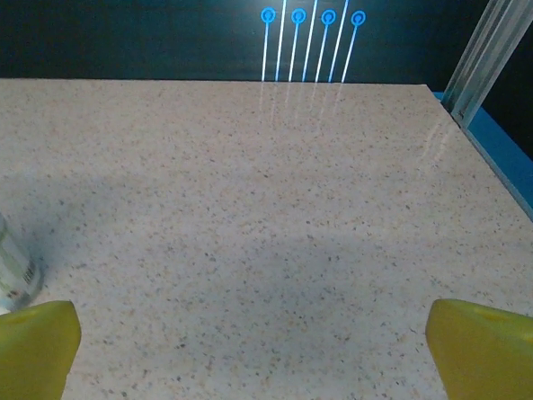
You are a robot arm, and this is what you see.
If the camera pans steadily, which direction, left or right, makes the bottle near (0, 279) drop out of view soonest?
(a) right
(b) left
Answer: (a) right
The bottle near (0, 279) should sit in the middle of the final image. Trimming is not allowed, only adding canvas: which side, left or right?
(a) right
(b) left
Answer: (b) left
